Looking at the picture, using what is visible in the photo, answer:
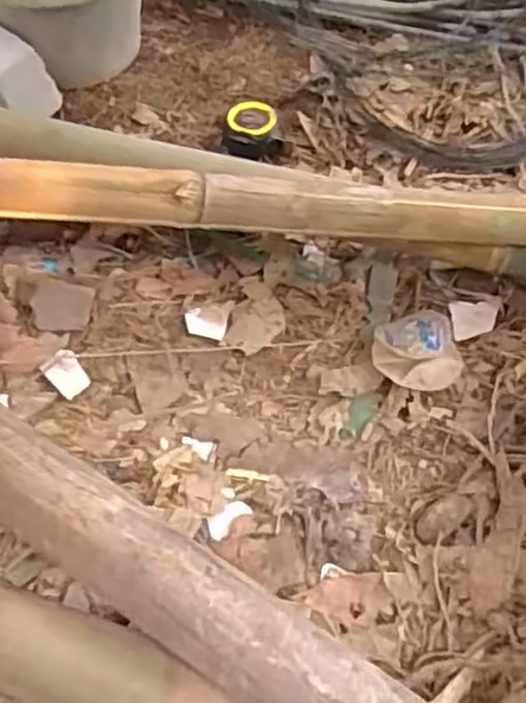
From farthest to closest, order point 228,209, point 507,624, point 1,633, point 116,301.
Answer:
1. point 116,301
2. point 228,209
3. point 507,624
4. point 1,633

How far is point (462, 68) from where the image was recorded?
0.956 metres

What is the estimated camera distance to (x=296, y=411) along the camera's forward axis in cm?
67.6

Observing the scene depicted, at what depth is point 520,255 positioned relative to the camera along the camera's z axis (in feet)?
2.276

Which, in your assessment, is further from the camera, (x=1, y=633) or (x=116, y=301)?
(x=116, y=301)

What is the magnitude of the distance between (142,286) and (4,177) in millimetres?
177

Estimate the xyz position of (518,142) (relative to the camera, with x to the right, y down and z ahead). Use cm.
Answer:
(31.3, -25.6, 87.2)

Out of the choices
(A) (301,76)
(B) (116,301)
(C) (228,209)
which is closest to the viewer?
(C) (228,209)

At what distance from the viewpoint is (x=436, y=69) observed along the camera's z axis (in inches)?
37.13

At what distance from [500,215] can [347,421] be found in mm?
236

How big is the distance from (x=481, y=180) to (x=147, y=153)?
0.392 metres

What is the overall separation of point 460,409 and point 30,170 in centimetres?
42.9

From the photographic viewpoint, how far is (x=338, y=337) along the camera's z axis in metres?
0.728

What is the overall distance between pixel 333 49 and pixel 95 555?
0.696m

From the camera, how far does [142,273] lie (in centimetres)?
76.0

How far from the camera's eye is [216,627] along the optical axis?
450 millimetres

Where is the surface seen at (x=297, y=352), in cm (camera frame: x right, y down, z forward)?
(3.5, -0.1, 71.8)

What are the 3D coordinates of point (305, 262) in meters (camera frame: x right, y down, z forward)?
(0.046, -0.096, 0.779)

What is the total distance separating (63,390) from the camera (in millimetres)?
690

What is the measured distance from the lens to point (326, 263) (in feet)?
2.570

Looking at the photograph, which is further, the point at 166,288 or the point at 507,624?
the point at 166,288

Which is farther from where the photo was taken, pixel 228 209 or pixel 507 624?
pixel 228 209

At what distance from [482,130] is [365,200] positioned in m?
0.337
